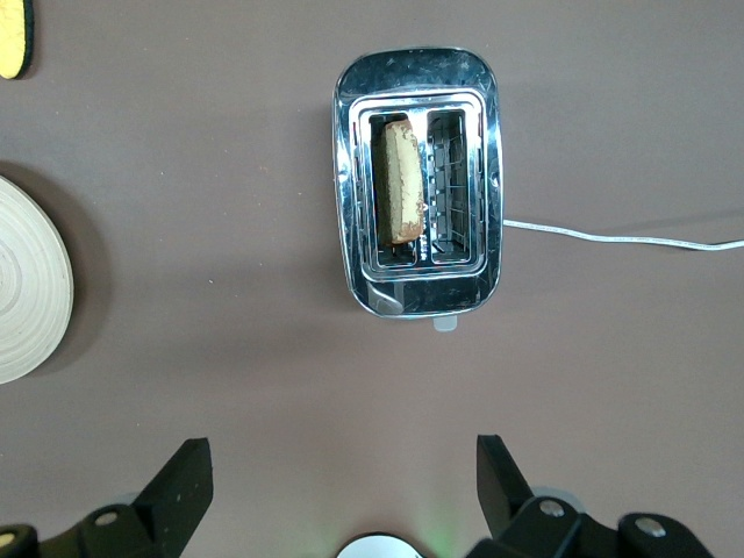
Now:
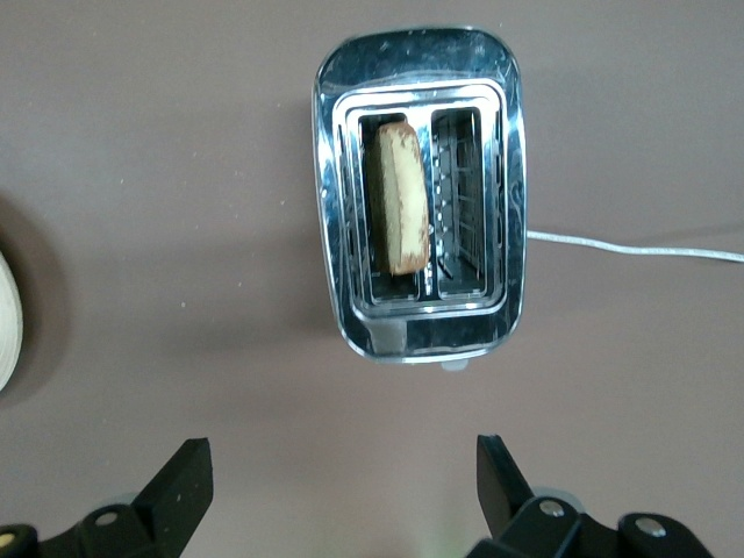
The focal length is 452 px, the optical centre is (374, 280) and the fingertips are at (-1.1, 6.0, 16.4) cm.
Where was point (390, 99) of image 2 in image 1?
[394, 103]
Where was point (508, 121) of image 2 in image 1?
[488, 121]
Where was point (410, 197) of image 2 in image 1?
[410, 177]
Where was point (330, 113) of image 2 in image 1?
[347, 113]
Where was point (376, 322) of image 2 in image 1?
[380, 282]
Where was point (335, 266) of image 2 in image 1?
[348, 236]
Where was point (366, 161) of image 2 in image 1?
[374, 154]
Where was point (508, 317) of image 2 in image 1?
[489, 282]
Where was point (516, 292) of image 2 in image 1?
[495, 260]
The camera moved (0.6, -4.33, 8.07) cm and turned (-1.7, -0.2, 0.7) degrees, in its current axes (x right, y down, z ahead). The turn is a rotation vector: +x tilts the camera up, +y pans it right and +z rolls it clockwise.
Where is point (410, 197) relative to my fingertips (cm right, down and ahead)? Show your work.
Same point in image 1: (410, 177)
Lens distortion: small
Without the rotation = (410, 177) rotated by (1.7, 0.2, -0.7) degrees = (411, 162)
Disparity in y = 162 - 197 = -35 px
Pixels from centre = 162 - 280 = -118 px
Depth = (focal length * move down - pixels from centre * move ahead) / disparity = (452 * (-4.33) - (-118) * 8.07) / (-35) = (-1957.16 - (-952.26)) / (-35) = -1004.9 / (-35) = 28.7 cm
Right of the camera = (x - centre x) * depth / focal length = (410 - 374) * 28.7 / 452 = 2.3 cm
Down from the camera = (y - centre y) * depth / focal length = (197 - 280) * 28.7 / 452 = -5.3 cm
From the fingertips = (right, down, depth) - fingertips = (2.3, -5.3, 28.7) - (-1.1, 6.0, 16.4) = (3.4, -11.3, 12.3) cm
Between the fingers? no
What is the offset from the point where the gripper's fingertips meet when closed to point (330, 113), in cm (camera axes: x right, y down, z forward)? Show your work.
Same point in image 1: (347, 113)
Lens distortion: small
Without the rotation = (347, 113) rotated by (1.7, 0.2, -0.7) degrees = (346, 98)
Disparity in x = 346 - 330 = 16 px
Pixels from centre = 346 - 374 = -28 px
Depth = (focal length * move right - pixels from centre * move ahead) / disparity = (452 * 0.6 - (-28) * 8.07) / 16 = (271.2 - (-225.96)) / 16 = 497.16 / 16 = 31.1 cm
Right of the camera = (x - centre x) * depth / focal length = (330 - 374) * 31.1 / 452 = -3.0 cm
Down from the camera = (y - centre y) * depth / focal length = (113 - 280) * 31.1 / 452 = -11.5 cm
From the fingertips = (right, down, depth) - fingertips = (-3.0, -11.5, 31.1) - (-1.1, 6.0, 16.4) = (-1.9, -17.5, 14.7) cm
Between the fingers? no
